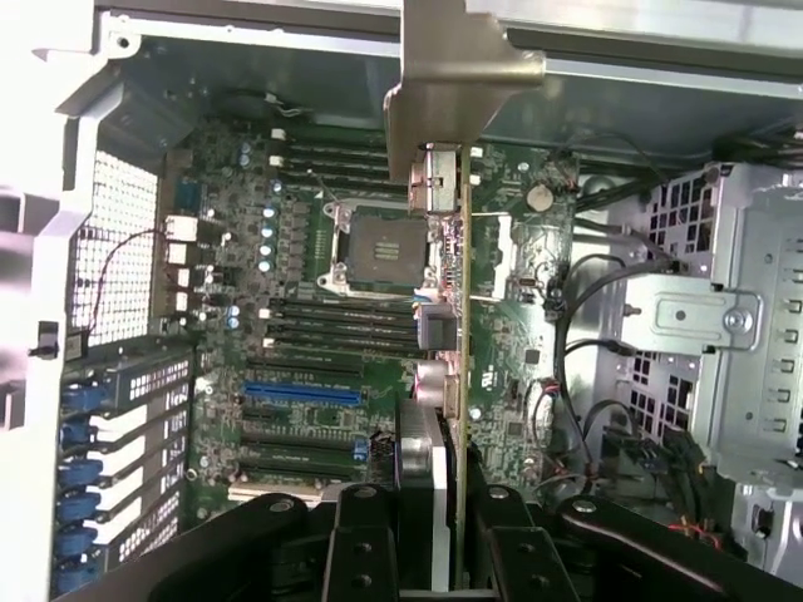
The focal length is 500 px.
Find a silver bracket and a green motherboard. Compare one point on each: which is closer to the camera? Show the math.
Silver bracket: pixel (675, 316), depth ≈ 30.5 cm
Green motherboard: pixel (310, 350), depth ≈ 38.5 cm
Depths: 30.5 < 38.5
Closer: silver bracket
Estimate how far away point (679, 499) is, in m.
0.312
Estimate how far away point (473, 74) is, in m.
0.086
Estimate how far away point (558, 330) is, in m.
0.380
